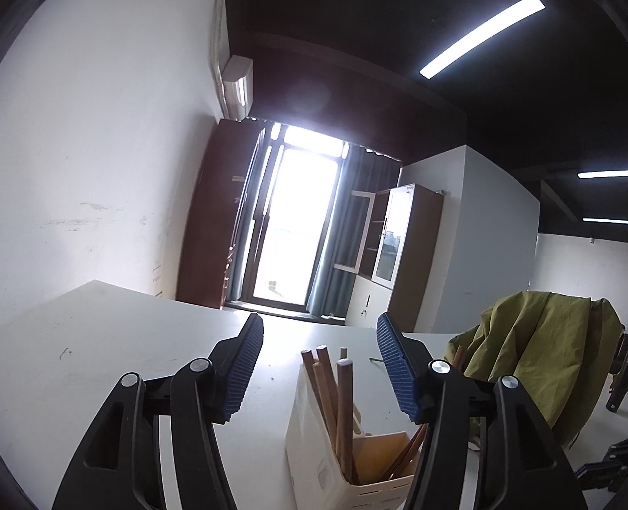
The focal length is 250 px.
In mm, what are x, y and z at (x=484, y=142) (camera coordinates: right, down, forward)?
(1908, -1272, 2143)

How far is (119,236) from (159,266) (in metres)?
0.684

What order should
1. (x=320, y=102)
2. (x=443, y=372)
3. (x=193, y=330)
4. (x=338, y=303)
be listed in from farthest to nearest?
(x=338, y=303), (x=320, y=102), (x=193, y=330), (x=443, y=372)

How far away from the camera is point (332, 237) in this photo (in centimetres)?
321.4

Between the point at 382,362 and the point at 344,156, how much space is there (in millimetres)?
3042

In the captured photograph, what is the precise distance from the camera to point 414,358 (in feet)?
0.271

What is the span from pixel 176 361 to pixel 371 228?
280.2 centimetres

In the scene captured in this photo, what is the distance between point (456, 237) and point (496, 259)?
2.253 feet

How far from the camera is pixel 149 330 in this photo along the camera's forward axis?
0.523 metres

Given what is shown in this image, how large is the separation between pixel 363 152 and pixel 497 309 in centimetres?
308.7

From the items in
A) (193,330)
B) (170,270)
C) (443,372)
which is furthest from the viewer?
(170,270)

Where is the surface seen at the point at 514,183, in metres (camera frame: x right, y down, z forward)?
(2.352, -0.850, 2.170)

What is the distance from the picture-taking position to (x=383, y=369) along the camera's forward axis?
0.631m

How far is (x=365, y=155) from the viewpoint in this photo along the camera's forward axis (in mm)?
3206

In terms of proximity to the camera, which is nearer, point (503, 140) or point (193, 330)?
point (193, 330)

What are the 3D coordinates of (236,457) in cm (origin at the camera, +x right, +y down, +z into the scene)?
(-11.1, 28.4, 25.5)

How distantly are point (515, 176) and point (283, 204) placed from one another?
3045 millimetres

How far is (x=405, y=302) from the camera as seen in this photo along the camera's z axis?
7.683ft

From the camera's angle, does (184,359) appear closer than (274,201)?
Yes

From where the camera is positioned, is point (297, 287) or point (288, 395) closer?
point (288, 395)

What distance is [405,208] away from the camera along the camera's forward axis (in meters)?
2.327

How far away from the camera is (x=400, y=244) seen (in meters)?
2.321

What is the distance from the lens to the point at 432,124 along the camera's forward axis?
252.7 centimetres
